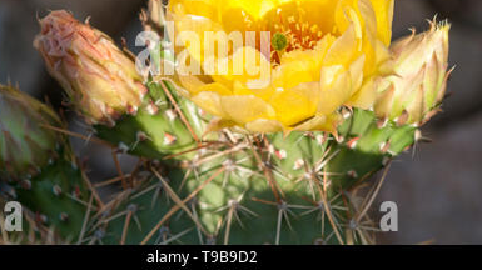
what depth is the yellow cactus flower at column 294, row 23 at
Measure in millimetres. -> around 311 millimetres
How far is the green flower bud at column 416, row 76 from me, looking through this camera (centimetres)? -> around 31.1 centimetres
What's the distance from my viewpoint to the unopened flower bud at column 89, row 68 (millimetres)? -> around 314 millimetres
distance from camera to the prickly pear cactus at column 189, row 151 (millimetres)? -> around 337 millimetres
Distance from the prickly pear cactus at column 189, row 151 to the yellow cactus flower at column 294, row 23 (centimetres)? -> around 6.0 centimetres
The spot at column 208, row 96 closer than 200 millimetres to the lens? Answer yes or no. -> no
